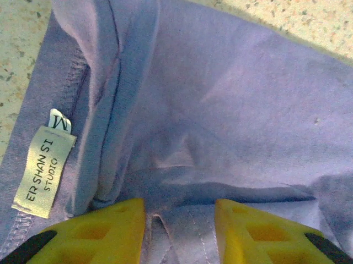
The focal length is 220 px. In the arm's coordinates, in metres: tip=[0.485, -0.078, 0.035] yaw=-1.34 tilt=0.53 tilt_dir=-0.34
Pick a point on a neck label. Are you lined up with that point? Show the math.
Neck label: pixel (43, 168)
Where the gripper would land: (175, 205)
Gap right in the image ≈ -0.057 m
Gap up in the image ≈ 0.018 m
Image right, in the arm's axes = (cos(yaw), sin(yaw)) = (cos(-1.34), sin(-1.34)) = (0.229, -0.973)
Image up, in the arm's axes = (-sin(yaw), cos(yaw)) = (0.973, 0.229)
Move = gap right · image right + gap up · image up = -0.057 · (0.229, -0.973) + 0.018 · (0.973, 0.229) = (0.004, 0.060) m
Target = tip + move = (0.485, -0.078) + (0.004, 0.060) = (0.489, -0.018) m
Distance to move = √(0.004² + 0.060²) = 0.060 m
Lined up (within 0.02 m)? 0.060 ≥ 0.02, so no
